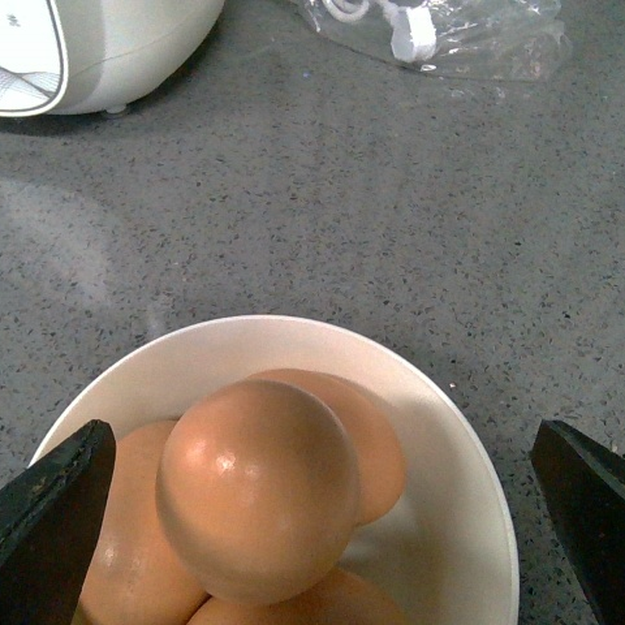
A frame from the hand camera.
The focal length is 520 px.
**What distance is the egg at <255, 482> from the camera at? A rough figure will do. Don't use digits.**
Three inches.

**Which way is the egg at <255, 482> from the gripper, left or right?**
Left.

